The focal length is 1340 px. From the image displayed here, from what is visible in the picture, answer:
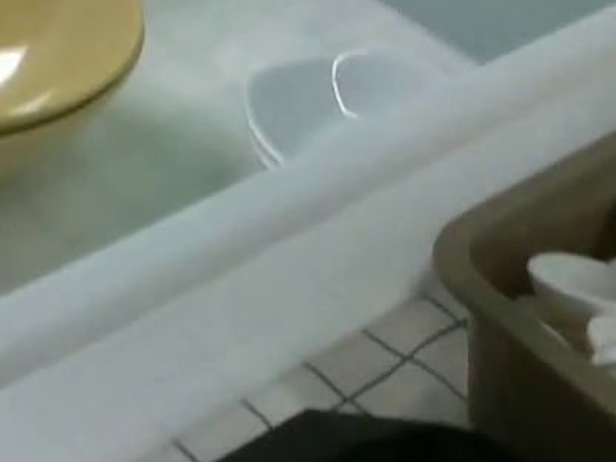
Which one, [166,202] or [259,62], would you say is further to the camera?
[259,62]

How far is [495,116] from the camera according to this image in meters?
0.54

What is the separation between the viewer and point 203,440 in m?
0.57

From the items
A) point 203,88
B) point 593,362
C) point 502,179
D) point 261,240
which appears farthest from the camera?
point 203,88

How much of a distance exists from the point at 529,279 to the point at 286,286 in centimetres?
11.8

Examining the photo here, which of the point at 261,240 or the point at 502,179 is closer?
the point at 261,240

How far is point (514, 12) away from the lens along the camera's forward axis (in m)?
0.80

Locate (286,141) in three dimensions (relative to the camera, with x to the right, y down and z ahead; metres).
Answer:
(-0.011, -0.047, 0.712)

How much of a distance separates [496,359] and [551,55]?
0.417 ft

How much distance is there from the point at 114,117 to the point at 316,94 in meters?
0.11

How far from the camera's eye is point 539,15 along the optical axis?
79.1cm

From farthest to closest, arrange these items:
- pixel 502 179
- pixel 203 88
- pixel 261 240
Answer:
pixel 203 88 > pixel 502 179 > pixel 261 240

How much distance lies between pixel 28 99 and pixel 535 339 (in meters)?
0.28

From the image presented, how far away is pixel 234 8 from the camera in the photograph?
84.0cm

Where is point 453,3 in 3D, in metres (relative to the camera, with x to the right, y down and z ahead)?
(0.087, -0.138, 0.832)

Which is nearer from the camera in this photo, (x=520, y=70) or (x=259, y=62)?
(x=520, y=70)

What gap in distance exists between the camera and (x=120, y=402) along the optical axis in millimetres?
503

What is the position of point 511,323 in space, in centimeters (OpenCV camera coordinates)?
(7.7, 3.5, 52.8)

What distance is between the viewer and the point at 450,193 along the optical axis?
0.60 metres

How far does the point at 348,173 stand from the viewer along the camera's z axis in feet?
1.61

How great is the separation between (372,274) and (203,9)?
0.30m

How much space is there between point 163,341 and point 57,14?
254mm

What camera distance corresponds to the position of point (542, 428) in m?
0.55
